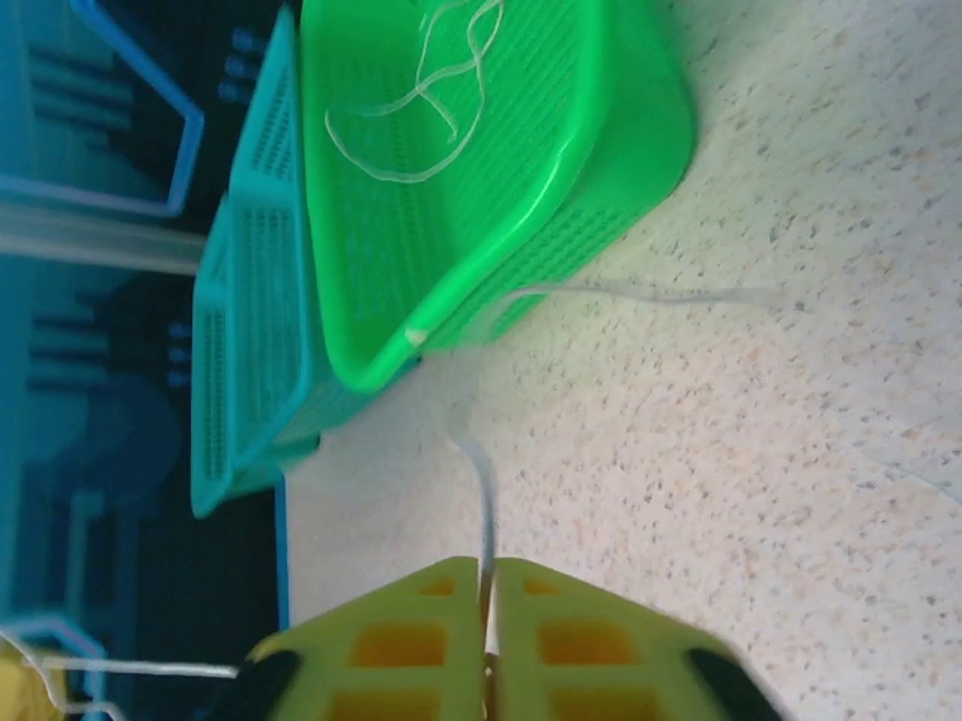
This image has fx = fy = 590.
Question: left or right of the jaws: the bright green basket seen at [582, 143]
Answer: right

Question: What is the forward (approach-axis) distance from the jaw tips to the bright green basket seen at [582, 143]?
Answer: 135mm

